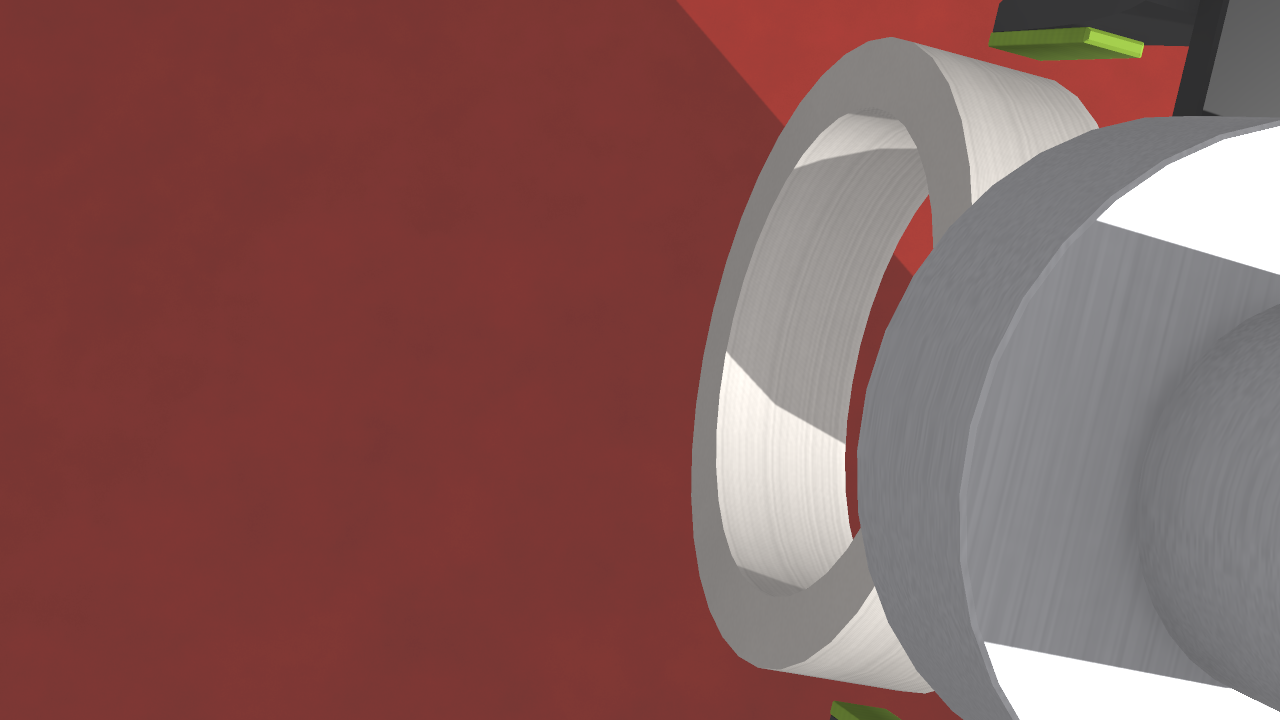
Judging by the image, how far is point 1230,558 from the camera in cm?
19.6

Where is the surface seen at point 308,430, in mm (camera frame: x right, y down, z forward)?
(-191, 41, 1213)

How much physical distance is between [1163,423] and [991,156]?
3.30 inches

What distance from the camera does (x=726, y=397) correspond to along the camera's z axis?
35.7cm

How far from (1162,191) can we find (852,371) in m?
0.155

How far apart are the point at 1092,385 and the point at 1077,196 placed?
20 millimetres

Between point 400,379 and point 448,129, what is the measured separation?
15.3 cm

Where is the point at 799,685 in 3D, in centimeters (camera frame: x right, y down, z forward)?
(9.0, 18.3, 118.7)

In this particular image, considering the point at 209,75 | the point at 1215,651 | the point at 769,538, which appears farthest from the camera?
the point at 209,75

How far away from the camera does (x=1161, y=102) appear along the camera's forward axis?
1.252 meters

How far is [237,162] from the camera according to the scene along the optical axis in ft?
4.077

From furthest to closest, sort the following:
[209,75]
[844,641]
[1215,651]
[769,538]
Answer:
[209,75]
[769,538]
[844,641]
[1215,651]

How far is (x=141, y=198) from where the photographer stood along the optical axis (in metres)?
1.238

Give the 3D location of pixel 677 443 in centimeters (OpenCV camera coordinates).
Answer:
(2.2, 4.8, 121.2)

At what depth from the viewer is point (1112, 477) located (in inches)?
8.43

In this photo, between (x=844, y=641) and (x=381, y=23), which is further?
(x=381, y=23)

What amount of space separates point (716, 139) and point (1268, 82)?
1.007 m

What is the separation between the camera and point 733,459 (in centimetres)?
35.3

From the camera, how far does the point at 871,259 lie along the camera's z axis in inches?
14.17

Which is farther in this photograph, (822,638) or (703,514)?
(703,514)

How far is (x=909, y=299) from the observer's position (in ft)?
0.762

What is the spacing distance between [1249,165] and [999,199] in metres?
0.028

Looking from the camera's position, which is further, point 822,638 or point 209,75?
point 209,75
